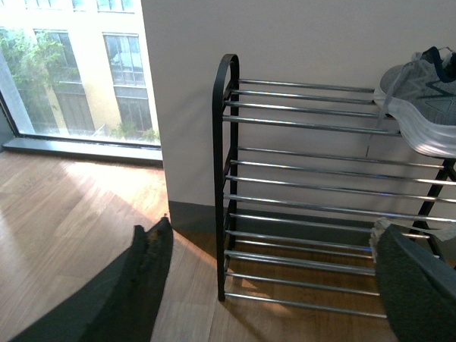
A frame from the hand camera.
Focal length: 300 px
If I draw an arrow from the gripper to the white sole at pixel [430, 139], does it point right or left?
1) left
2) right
2
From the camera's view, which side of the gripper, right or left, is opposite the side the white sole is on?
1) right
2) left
2
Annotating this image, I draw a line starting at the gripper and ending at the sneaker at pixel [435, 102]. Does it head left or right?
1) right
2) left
1
